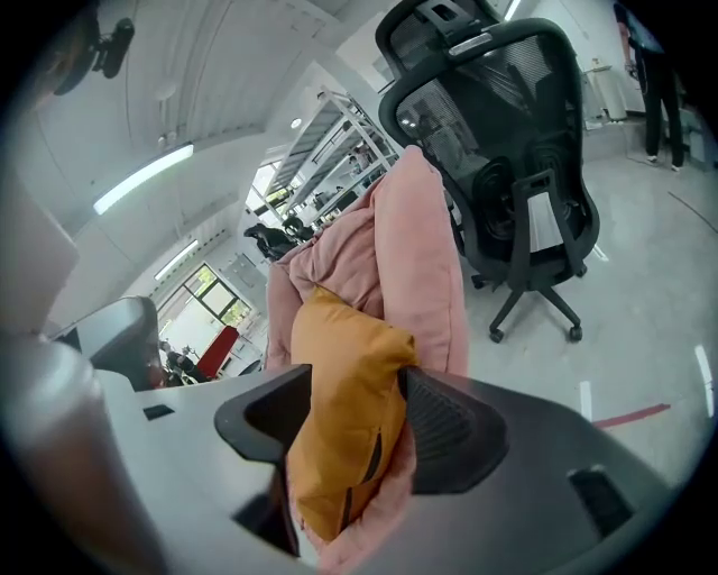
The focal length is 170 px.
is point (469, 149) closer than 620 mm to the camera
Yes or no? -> yes
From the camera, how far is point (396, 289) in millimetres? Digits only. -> 169
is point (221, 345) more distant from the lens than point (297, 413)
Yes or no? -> yes
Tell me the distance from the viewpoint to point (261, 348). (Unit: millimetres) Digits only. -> 3752
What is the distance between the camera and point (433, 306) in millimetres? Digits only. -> 131
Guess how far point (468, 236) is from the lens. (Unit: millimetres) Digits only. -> 479
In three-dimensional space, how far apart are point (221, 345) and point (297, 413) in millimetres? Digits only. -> 3124
